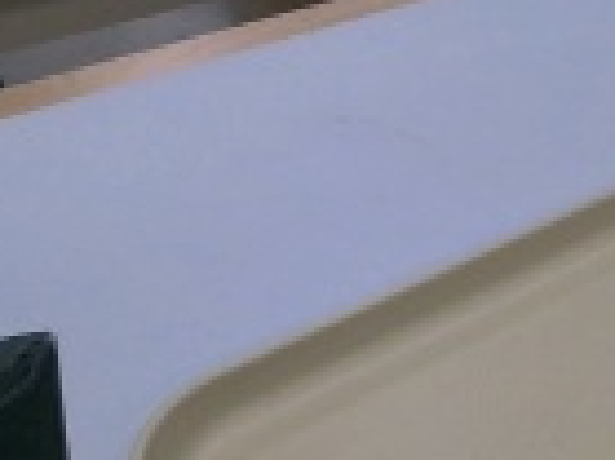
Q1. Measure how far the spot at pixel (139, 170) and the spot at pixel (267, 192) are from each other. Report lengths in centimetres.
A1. 5.4cm

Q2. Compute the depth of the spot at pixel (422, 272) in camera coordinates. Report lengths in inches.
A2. 10.9in

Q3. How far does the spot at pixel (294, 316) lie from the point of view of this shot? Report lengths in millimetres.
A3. 262mm

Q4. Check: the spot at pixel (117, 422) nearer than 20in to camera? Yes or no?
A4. yes

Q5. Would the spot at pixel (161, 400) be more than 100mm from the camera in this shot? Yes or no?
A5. yes

